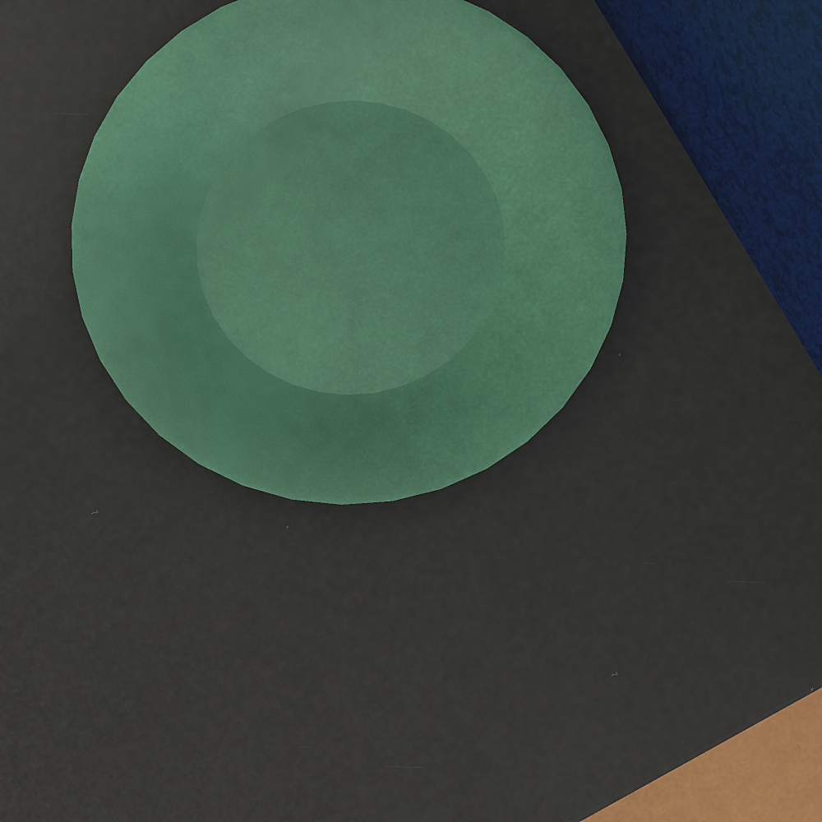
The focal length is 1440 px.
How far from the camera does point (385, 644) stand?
57.5 cm

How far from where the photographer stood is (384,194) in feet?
2.007

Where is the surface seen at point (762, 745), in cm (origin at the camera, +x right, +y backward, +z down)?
(28.3, -116.3, 27.0)

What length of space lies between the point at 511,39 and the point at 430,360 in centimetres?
14.1

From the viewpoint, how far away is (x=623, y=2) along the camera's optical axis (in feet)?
1.985

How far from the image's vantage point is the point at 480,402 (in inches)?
22.97

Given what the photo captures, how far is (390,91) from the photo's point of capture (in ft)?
2.033

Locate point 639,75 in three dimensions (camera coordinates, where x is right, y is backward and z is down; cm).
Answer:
(9.9, -62.8, -14.6)

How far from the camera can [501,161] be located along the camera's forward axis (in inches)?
24.09

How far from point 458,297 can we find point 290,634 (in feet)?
0.507

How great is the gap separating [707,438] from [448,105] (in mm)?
179

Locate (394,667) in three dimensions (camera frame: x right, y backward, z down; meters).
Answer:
(-0.007, -0.573, 0.102)

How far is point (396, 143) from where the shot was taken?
61.7cm

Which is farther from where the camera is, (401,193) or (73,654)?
(401,193)

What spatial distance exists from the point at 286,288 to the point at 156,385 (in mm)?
69

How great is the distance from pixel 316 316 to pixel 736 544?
195mm

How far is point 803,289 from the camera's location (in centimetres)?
57.4

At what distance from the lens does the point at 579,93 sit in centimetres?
60.2

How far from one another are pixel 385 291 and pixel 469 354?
4.4cm
